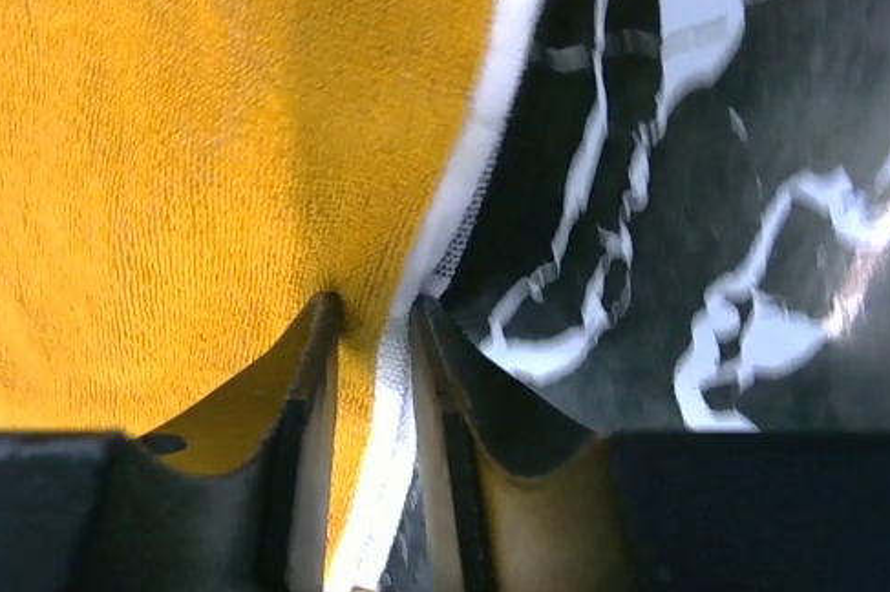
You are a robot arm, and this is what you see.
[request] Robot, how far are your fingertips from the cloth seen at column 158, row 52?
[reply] 0.068 meters
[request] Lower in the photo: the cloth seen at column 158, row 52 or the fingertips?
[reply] the fingertips
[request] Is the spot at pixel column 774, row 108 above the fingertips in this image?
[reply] yes
